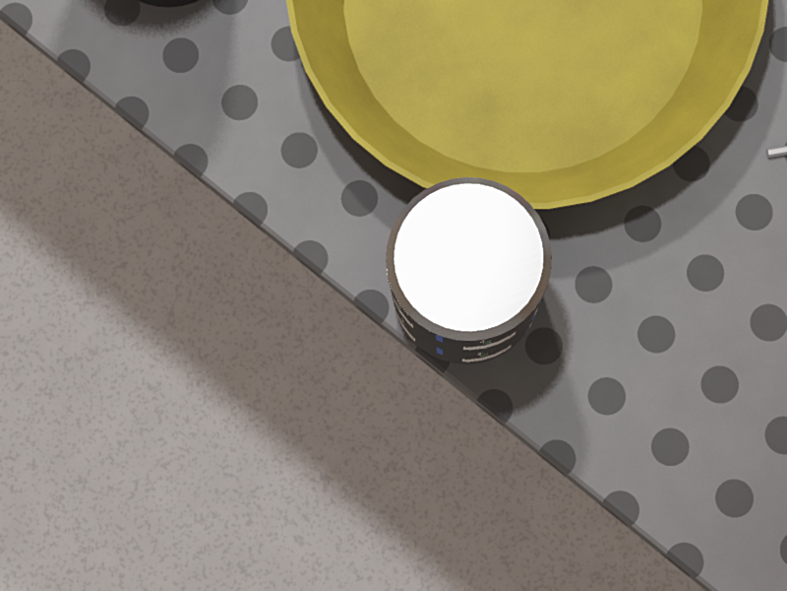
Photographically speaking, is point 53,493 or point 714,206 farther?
point 53,493

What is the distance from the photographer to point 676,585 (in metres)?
1.651

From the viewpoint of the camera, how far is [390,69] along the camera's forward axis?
87.3cm

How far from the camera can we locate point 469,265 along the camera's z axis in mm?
750

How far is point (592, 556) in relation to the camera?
1657 mm

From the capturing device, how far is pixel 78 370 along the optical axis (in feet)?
5.571

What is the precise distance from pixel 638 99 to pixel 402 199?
0.131 m

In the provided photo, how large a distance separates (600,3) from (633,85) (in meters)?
0.046

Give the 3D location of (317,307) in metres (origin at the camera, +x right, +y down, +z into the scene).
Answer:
(-0.077, 0.012, 1.700)

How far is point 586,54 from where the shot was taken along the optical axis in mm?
871

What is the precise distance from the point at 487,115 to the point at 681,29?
11.0cm

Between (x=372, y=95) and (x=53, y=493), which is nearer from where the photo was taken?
(x=372, y=95)

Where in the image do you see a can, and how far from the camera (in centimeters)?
[467,269], 74.9 centimeters

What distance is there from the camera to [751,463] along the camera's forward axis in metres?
0.843

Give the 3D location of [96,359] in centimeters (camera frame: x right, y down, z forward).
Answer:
(-29.8, 6.4, 169.9)

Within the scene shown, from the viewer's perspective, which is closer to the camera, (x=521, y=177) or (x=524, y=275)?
(x=524, y=275)

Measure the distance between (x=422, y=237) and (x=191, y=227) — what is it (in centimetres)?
98.9

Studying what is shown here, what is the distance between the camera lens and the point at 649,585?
1.651 m
